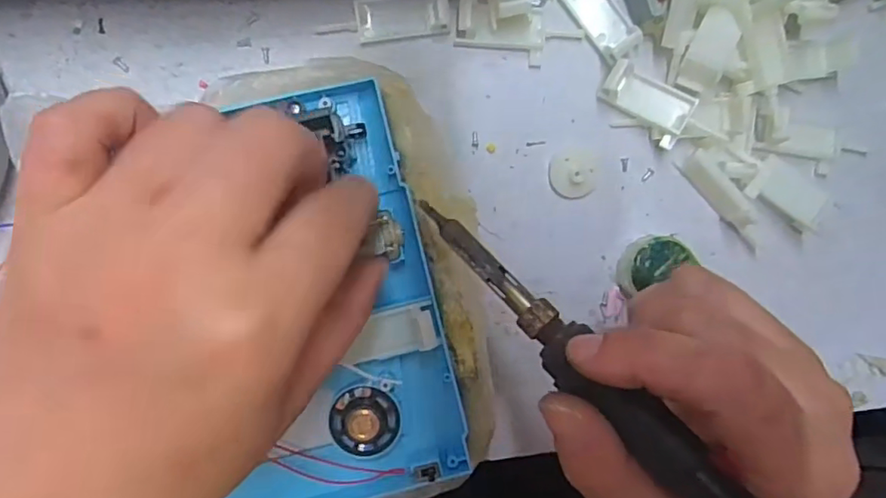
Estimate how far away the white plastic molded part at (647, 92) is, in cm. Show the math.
Opposite edges: (608, 75), (686, 122)
Real size ≈ 4.2 cm
Size in the image = √((686 − 608)² + (122 − 75)²) = 91 px
Focal length ≈ 580 px
Distance from the camera = focal length × real size / size in the image = 580 × 4.2 / 91 = 26.8 cm
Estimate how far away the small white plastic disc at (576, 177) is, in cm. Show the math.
Opposite edges: (573, 148), (573, 199)
Real size ≈ 2.4 cm
Size in the image = 199 − 148 = 51 px
Distance from the camera = focal length × real size / size in the image = 580 × 2.4 / 51 = 27.3 cm
